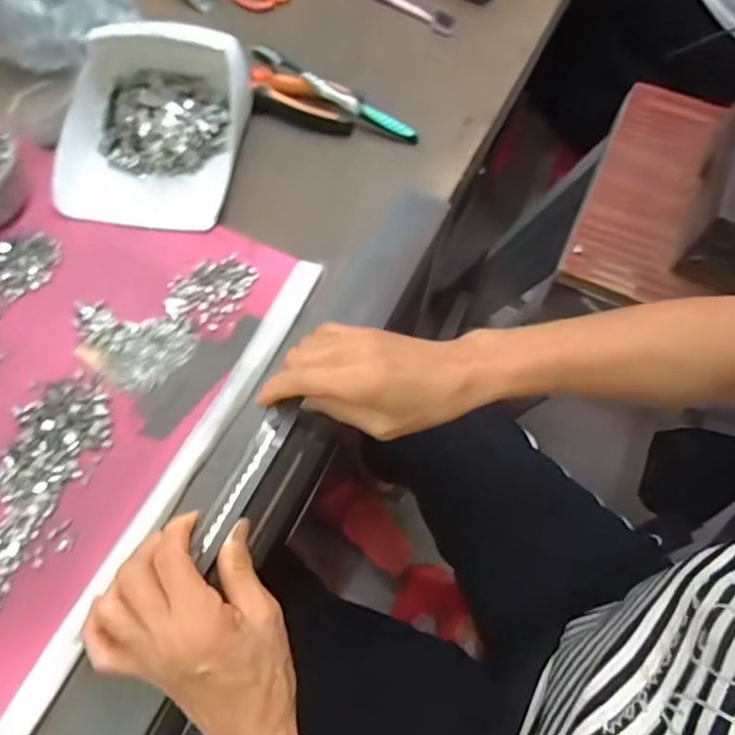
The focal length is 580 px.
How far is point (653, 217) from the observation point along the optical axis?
584mm

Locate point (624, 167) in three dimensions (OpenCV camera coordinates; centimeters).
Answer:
(26.7, -21.0, 61.4)

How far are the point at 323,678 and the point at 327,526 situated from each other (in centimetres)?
53.3

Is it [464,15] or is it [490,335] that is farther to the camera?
[464,15]

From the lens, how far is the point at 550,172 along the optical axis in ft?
4.277

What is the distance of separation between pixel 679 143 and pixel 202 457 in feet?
1.917

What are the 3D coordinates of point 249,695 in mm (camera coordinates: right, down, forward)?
(-62, 170, 303)

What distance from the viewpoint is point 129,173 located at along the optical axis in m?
0.515

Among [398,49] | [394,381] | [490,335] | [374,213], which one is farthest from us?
[398,49]

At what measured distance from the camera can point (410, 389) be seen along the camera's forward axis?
35.6cm

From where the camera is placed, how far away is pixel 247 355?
44.0cm

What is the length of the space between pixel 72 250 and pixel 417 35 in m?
0.443

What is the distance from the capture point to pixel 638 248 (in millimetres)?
566

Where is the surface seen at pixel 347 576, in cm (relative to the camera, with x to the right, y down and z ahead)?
(-3.6, 37.0, 103.6)

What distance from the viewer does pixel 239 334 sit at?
0.449 m

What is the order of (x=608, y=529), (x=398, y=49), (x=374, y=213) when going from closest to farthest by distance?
(x=374, y=213)
(x=608, y=529)
(x=398, y=49)

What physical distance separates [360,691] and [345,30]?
0.685 meters

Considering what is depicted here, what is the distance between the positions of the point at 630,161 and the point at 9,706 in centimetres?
69.8

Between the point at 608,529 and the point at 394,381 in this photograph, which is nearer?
the point at 394,381

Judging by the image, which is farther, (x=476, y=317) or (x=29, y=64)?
(x=476, y=317)

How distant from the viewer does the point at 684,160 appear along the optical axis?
0.616 metres

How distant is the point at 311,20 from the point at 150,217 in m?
0.335

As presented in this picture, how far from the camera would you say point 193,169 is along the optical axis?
0.517 meters
